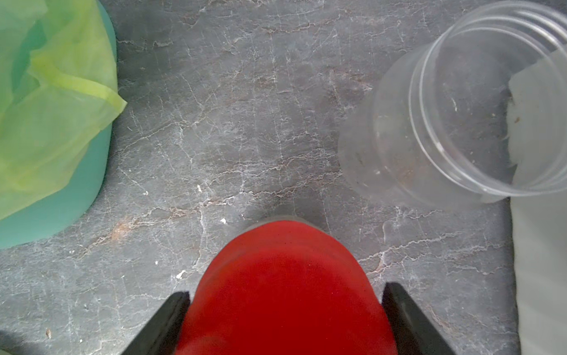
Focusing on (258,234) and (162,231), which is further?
(162,231)

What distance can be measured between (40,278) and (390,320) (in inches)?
9.72

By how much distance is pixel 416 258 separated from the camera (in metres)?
0.214

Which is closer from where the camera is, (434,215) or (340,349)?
(340,349)

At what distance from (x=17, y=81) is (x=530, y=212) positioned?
0.287 meters

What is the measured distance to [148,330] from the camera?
0.256 ft

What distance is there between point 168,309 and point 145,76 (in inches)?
7.56

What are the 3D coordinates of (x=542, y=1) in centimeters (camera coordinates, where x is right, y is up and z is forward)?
(21.8, 13.8, 22.8)

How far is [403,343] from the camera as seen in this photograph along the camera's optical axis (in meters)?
0.081

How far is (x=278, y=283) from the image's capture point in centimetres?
7.6

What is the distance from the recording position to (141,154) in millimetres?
217

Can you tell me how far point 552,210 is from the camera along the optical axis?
0.172 meters

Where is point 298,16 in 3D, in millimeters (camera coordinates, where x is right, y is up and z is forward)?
(13, 125, 225)

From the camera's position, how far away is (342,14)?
0.225 metres

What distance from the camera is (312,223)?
21.4cm

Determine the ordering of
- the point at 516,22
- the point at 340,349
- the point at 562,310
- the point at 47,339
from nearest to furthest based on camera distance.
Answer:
the point at 340,349 < the point at 516,22 < the point at 562,310 < the point at 47,339

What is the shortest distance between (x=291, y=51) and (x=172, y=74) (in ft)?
0.323

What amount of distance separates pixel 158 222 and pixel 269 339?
0.168 m

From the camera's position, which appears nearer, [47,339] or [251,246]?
[251,246]

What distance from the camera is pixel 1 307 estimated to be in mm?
209

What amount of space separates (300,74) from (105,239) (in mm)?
192

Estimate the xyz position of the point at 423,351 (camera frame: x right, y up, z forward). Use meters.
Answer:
(0.034, -0.039, 0.071)

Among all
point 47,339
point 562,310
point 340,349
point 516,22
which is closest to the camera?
point 340,349
